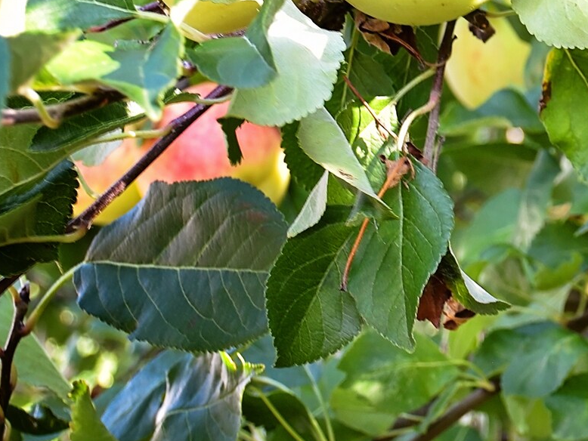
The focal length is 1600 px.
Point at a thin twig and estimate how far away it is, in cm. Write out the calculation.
Location: (147, 159)
Opposite edges: (66, 232), (229, 85)
Size in the image = √((229 − 66)² + (232 − 85)²) = 219 px
Physical size ≈ 6.8 cm
Distance = focal length × physical size ÷ size in the image = 1600 × 6.8 ÷ 219 = 49.7 cm
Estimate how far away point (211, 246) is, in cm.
53.4
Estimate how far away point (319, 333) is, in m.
0.501
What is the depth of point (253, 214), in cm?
53.5
